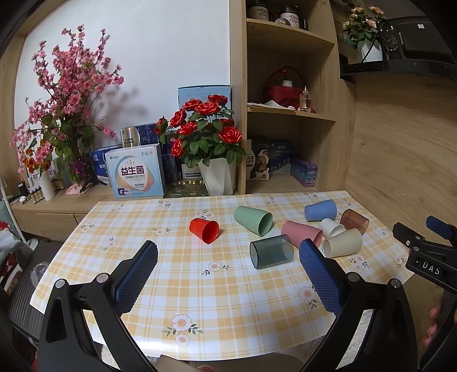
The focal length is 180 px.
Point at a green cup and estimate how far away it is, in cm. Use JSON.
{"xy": [253, 219], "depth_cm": 48.5}
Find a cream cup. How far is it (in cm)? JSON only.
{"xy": [342, 247], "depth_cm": 37.1}
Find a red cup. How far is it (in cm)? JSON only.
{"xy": [204, 229], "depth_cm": 48.4}
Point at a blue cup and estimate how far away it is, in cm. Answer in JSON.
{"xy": [320, 210], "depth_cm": 52.5}
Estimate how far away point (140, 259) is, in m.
0.085
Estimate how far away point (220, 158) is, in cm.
65.5
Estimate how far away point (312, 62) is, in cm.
66.8
